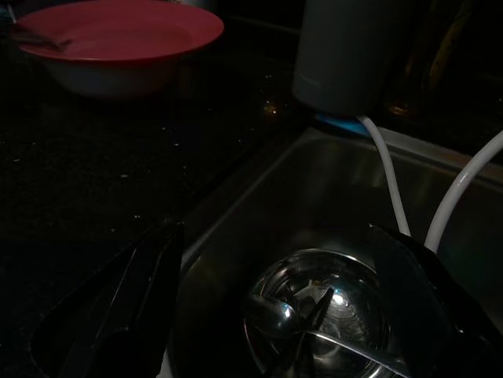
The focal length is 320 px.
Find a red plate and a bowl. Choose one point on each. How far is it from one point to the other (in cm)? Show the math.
Red plate: at (107, 31), depth: about 38.9 cm
Bowl: at (297, 279), depth: about 40.7 cm
Offset across the image: about 39.1 cm
Depth offset = 40.7 - 38.9 = 1.8 cm
Distance = sqrt(offset across the image^2 + depth offset^2) = sqrt(39.1^2 + 1.8^2) = 39.1 cm
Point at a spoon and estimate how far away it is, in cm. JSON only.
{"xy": [275, 318], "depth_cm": 35.3}
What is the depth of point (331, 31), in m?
0.34
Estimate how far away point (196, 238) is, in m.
0.26
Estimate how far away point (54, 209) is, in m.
0.21
